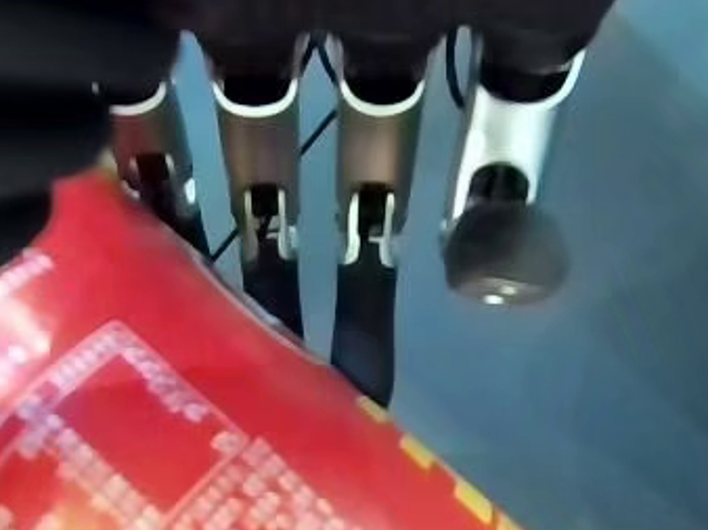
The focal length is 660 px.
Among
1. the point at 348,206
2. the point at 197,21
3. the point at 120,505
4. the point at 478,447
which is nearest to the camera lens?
the point at 197,21

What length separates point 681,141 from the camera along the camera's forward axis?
1.128 ft

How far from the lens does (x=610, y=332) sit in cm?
32.6

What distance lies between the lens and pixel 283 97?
134 millimetres

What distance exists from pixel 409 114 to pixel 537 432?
22.7 centimetres

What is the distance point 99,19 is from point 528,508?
0.306 m

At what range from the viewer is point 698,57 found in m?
0.352

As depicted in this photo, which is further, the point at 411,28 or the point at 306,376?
the point at 306,376

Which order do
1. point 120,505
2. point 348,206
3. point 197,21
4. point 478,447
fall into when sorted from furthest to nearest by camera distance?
point 478,447 > point 348,206 > point 120,505 > point 197,21

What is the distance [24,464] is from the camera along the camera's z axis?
3.47 inches

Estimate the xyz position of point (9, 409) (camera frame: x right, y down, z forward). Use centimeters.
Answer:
(-5.0, 2.1, 9.1)

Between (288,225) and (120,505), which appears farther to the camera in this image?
(288,225)

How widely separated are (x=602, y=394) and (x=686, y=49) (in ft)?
0.570

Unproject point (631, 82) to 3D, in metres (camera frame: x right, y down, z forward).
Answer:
(0.135, -0.087, 0.351)

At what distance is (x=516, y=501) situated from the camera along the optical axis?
31.0cm

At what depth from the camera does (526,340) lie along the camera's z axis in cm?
32.7

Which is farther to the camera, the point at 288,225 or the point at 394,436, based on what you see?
the point at 288,225

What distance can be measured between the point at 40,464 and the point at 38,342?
0.018 meters

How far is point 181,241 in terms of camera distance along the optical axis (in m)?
0.114

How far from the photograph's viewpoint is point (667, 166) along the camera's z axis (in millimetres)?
342

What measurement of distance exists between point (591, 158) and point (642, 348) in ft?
0.316

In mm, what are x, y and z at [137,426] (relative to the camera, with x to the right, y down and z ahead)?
(-31, 23, 91)

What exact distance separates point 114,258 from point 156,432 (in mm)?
30
